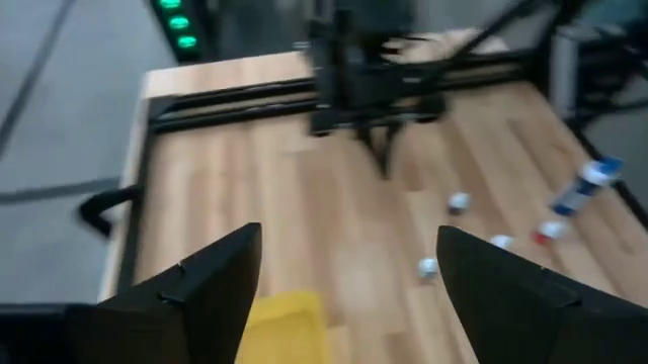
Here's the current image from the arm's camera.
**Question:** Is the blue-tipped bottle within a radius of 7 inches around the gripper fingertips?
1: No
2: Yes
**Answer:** 1: No

